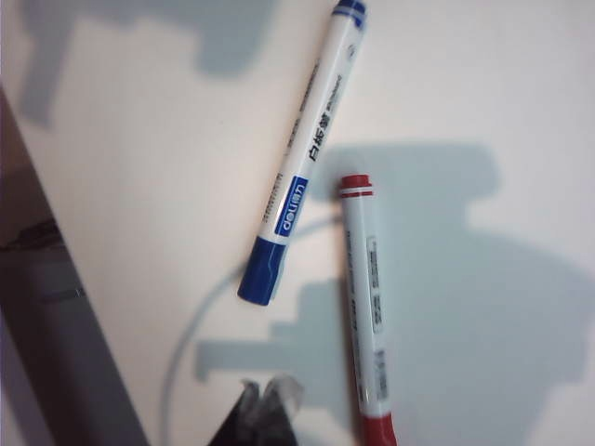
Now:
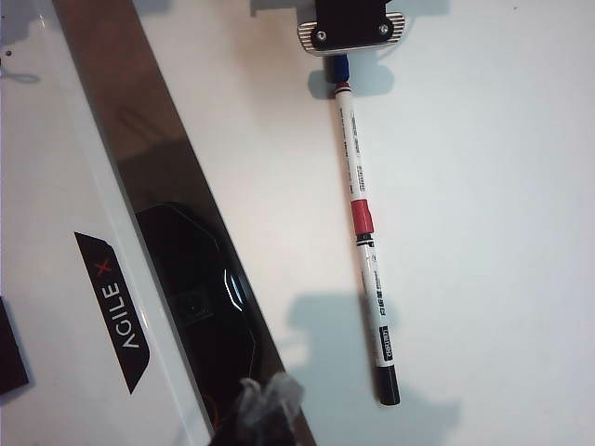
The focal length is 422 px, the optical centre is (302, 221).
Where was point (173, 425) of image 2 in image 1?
out of view
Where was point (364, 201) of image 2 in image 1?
[387, 422]
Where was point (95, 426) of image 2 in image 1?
out of view
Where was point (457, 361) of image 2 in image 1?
out of view
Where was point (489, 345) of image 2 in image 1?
out of view
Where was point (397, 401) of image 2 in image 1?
out of view
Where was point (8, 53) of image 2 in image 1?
out of view
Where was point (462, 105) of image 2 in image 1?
out of view
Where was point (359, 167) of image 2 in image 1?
[379, 356]
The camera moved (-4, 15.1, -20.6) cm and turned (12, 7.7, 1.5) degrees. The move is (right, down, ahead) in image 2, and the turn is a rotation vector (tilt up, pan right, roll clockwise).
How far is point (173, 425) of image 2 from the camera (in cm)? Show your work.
Same point in image 1: out of view, so can't triangulate
Depth ≈ 35.9 cm
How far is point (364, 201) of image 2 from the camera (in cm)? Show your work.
Same point in image 1: (387, 422)
Lens distortion: small
Without the rotation = (387, 422) rotated by (-12, -7.7, -1.5) degrees = (343, 537)
Disparity in y = 537 − 201 = 336 px
Pixels from centre = 537 − 221 = 316 px
Depth = (focal length × move down − pixels from centre × move ahead) / disparity = (422 × 15.1 − 316 × (-20.6)) / 336 = (6372.2 − (-6509.6)) / 336 = 12881.8 / 336 = 38.3 cm
